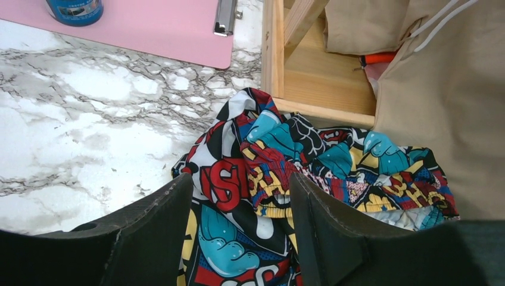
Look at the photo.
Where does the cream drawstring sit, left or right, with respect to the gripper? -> right
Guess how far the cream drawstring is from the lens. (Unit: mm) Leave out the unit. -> 333
